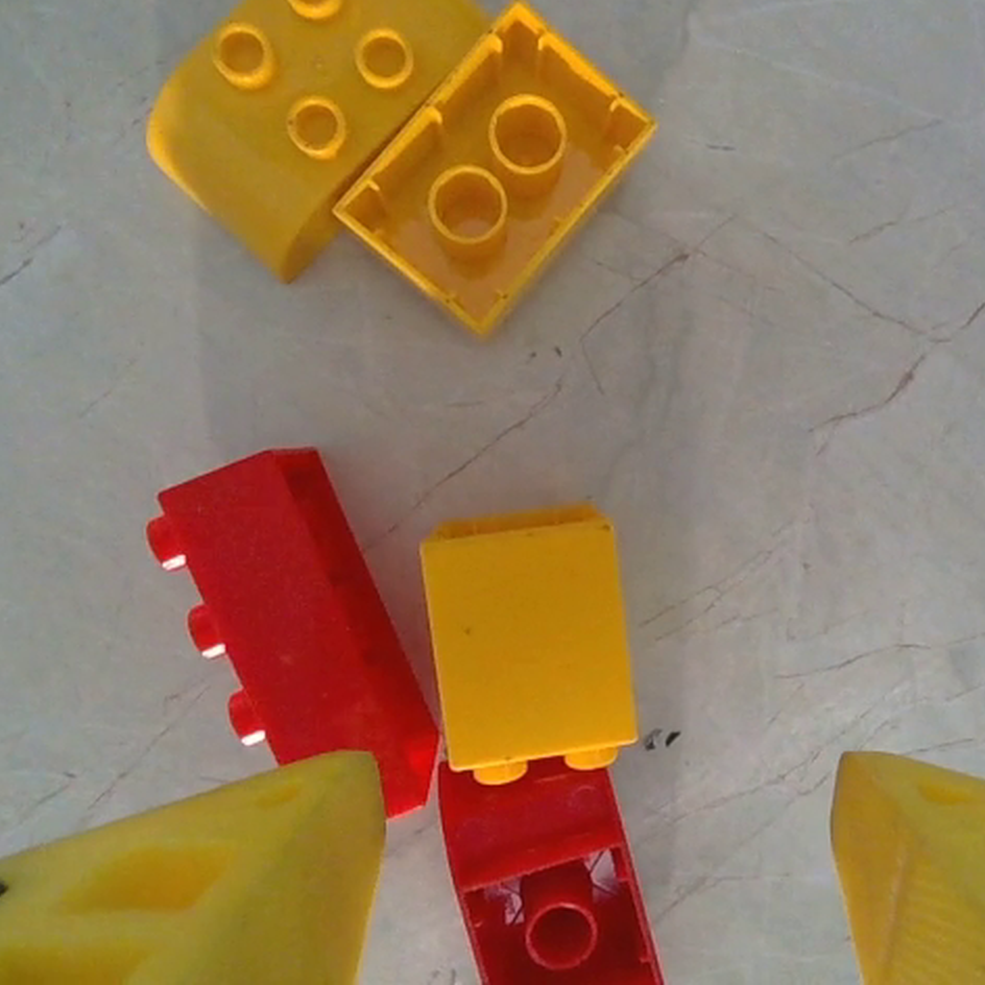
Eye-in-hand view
Which way should I push the yellow brick at x=526, y=637 to get it closer to the long red brick at x=289, y=620: left or right, from the camera's view? Answer in JSON.

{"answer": "left"}

Which side of the frame, left or right, would you cut away to lose the long red brick at x=289, y=620 while keeping the yellow brick at x=526, y=637? Answer in JSON.

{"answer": "left"}

